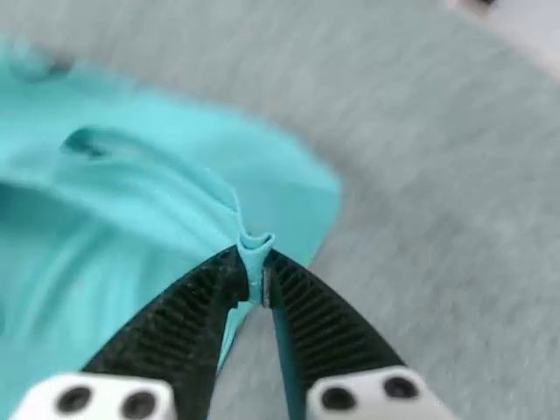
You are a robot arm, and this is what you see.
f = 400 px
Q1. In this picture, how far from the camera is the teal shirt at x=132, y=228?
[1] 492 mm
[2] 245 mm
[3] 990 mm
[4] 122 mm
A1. [2] 245 mm

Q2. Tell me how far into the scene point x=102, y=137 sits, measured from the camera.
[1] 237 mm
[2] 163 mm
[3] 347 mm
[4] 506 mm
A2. [1] 237 mm

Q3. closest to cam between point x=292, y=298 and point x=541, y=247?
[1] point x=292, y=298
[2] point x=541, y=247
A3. [1] point x=292, y=298

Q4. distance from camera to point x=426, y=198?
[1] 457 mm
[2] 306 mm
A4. [2] 306 mm

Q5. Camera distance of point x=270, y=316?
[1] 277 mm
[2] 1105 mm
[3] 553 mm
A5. [1] 277 mm

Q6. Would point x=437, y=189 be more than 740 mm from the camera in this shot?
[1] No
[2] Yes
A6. [1] No

